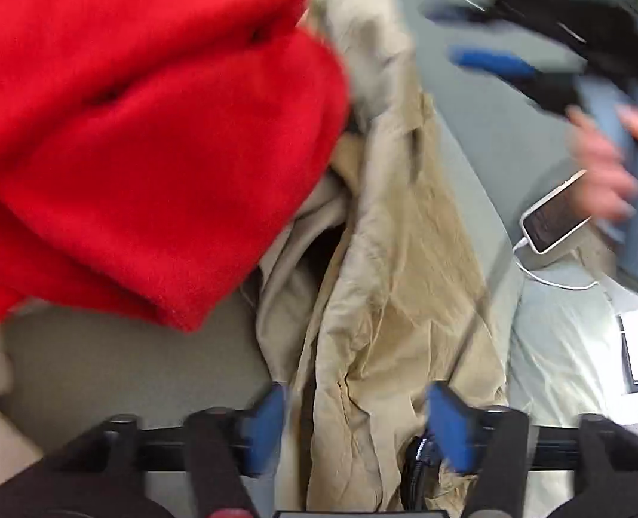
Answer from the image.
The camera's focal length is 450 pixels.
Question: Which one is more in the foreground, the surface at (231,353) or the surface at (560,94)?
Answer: surface at (231,353)

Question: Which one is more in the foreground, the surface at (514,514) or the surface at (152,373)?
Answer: surface at (514,514)

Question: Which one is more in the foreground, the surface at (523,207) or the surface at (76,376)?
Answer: surface at (76,376)

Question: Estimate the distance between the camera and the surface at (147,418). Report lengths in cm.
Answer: 14

